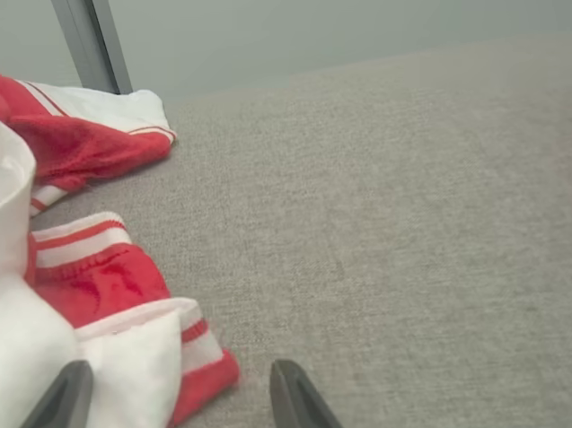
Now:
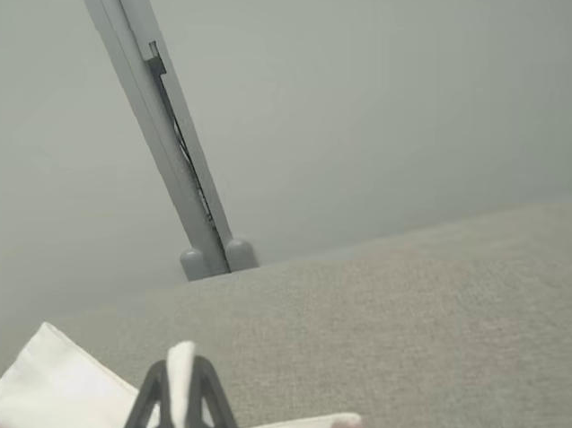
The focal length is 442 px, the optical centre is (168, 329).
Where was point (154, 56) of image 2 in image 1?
out of view
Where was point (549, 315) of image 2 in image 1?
[430, 96]
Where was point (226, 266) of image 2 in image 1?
hidden
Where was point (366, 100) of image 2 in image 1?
out of view
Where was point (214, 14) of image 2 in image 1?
out of view
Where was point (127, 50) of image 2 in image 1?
out of view
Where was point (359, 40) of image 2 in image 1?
out of view
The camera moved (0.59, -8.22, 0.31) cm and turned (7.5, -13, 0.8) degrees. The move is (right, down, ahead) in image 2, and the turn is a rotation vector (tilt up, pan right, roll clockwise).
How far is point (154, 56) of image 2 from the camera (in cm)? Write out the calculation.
Match in image 1: out of view, so can't triangulate
Depth: about 51.7 cm
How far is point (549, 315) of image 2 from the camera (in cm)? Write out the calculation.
Match in image 1: (430, 96)
Lens distortion: too large to triangulate
Depth: about 18.5 cm
